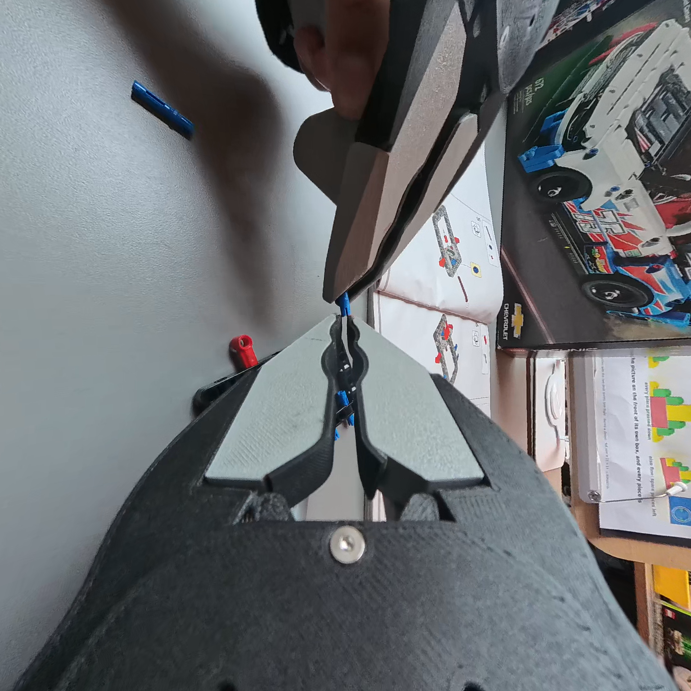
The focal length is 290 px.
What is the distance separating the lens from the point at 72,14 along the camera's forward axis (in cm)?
11.1

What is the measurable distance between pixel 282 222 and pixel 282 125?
5.9 centimetres

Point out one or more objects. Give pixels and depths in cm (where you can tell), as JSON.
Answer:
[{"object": "loose blue pin", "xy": [162, 110], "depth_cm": 12.5}, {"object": "frame bar", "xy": [346, 377]}]

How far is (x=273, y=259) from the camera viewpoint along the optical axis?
0.531ft

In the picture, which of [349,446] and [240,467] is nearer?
[240,467]

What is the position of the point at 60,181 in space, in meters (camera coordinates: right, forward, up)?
(-0.105, 0.106, 0.060)

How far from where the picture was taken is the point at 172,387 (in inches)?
4.97

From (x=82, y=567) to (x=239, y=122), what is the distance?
207 millimetres

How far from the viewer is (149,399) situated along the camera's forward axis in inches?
4.75

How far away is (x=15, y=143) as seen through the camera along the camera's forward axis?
0.10 meters

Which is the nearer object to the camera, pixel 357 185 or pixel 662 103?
pixel 357 185

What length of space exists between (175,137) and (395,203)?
107mm

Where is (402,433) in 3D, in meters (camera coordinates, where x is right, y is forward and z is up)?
(0.015, 0.075, -0.023)

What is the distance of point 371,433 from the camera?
0.07 meters

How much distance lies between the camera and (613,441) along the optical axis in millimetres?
349

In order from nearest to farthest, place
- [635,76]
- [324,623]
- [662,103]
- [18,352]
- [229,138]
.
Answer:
[324,623], [18,352], [229,138], [662,103], [635,76]

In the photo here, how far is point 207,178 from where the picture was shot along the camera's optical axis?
0.14 meters

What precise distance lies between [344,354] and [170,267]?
102 mm
